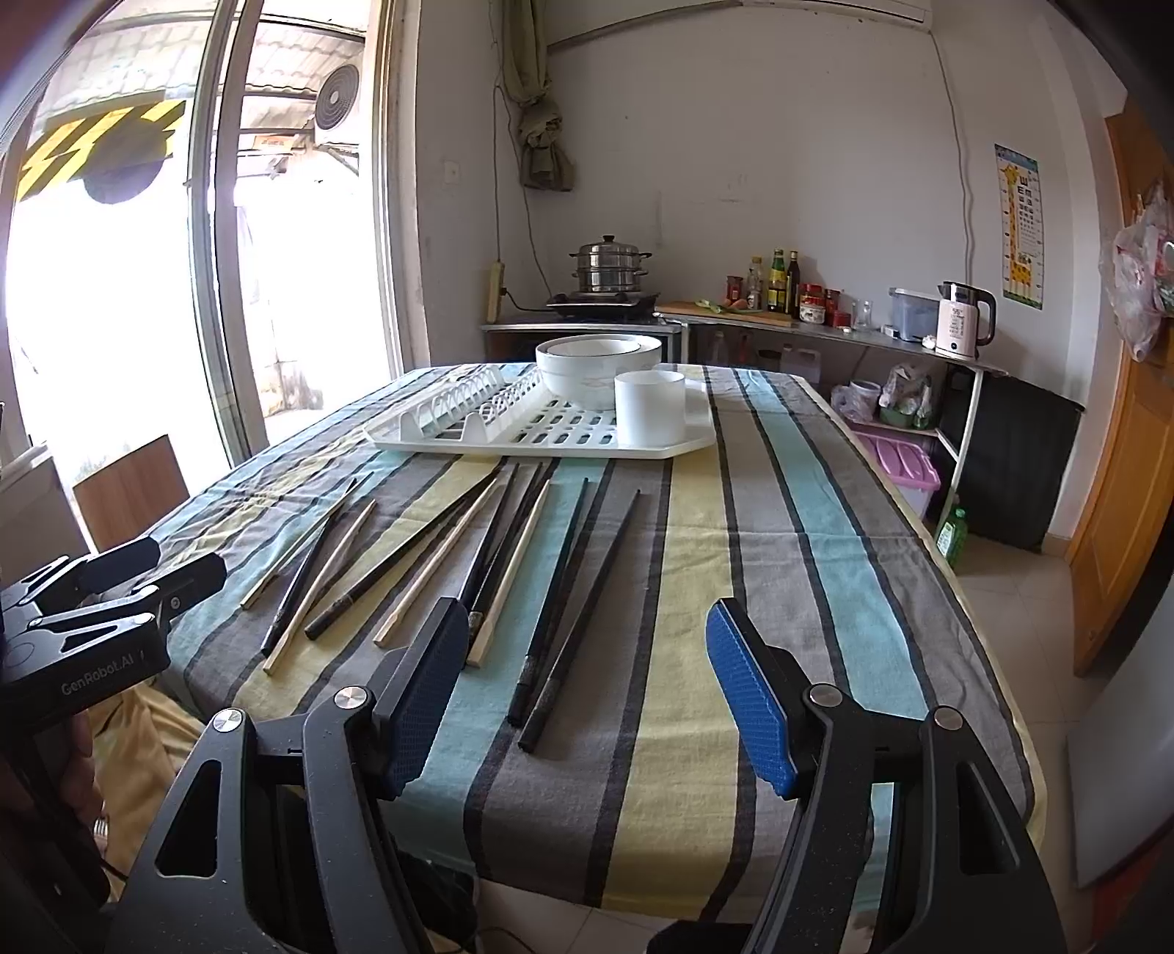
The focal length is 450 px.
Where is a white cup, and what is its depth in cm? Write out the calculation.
Location: (650, 398)
Endpoints: (615, 408), (684, 408)
Size in pixels = 684 - 615 = 69 px
True size: about 6.4 cm
Depth = focal length * true size / size in pixels = 450 * 6.4 / 69 = 41.7 cm
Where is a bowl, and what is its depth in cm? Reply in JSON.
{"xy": [580, 365], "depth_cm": 48.2}
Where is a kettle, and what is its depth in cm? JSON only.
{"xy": [952, 326], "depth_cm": 95.1}
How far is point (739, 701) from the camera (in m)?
0.088
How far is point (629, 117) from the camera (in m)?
1.403
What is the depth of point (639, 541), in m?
0.304
